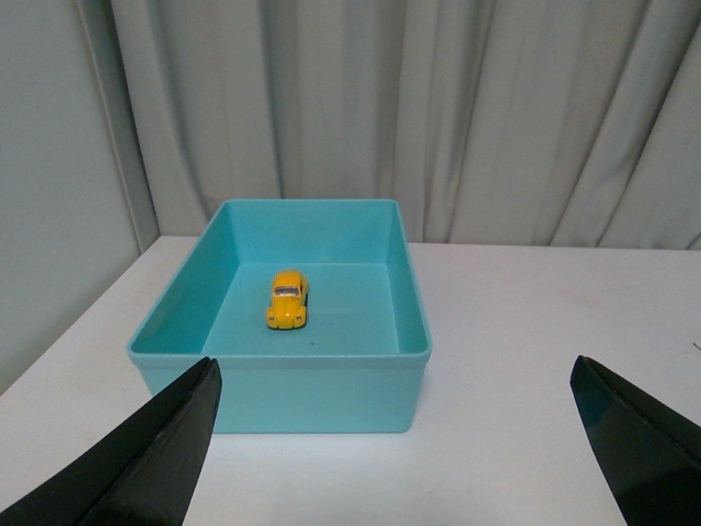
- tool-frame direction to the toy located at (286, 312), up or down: down
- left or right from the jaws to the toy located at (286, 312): left
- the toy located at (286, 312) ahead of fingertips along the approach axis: 330 millimetres
